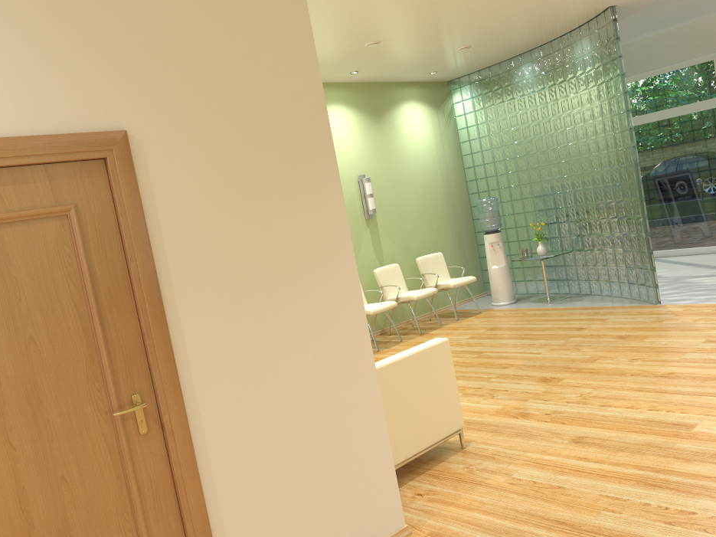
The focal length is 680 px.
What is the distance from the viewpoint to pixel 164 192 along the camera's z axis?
270 centimetres

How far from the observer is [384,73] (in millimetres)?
8817

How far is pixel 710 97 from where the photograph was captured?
10122mm

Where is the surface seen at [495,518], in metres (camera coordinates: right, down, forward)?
(0.70, 1.27, 3.45)

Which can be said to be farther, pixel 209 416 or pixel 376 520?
pixel 376 520

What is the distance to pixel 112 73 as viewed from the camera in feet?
8.49

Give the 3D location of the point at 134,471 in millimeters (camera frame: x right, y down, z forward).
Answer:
(-833, 756, 2554)

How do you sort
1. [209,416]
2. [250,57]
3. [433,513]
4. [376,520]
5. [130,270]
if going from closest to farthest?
[130,270], [209,416], [250,57], [376,520], [433,513]

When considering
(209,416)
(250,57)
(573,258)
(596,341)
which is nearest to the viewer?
(209,416)

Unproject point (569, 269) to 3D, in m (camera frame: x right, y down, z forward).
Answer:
(2.89, 0.01, 9.23)

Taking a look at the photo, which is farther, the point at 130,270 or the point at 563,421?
the point at 563,421

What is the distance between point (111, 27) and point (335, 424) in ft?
6.37

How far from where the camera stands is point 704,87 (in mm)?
10163

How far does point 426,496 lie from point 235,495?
1.42 metres

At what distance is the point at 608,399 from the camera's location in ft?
16.0

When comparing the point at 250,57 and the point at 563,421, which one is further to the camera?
the point at 563,421

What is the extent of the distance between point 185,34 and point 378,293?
21.3 feet

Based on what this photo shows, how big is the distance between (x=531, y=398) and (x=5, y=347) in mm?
3918

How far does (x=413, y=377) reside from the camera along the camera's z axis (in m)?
4.17

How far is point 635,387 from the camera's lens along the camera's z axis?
501 cm

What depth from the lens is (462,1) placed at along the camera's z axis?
611 centimetres

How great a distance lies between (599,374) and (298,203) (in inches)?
135

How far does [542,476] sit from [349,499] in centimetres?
124
